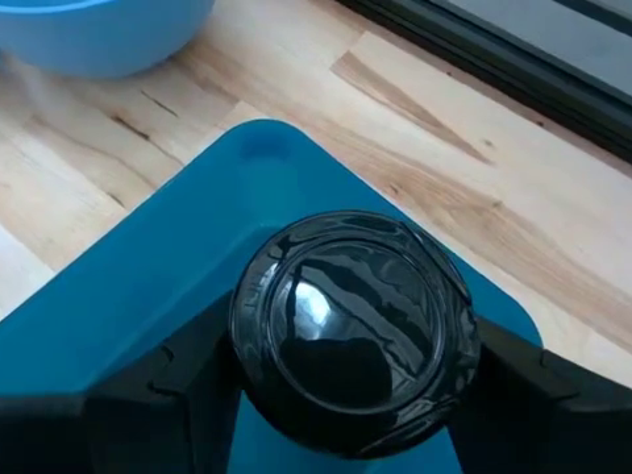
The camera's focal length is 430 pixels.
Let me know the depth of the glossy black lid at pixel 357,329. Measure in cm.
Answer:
7.5 centimeters or so.
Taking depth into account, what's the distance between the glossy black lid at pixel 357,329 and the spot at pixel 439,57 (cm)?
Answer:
About 23.2 centimeters apart.
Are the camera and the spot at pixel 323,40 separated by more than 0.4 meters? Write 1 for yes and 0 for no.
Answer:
0
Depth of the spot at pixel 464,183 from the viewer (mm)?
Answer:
I'd estimate 227 millimeters.
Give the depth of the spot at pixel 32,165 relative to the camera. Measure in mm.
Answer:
Roughly 218 millimeters from the viewpoint.
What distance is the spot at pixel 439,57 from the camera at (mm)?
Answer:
Maybe 260 millimeters.
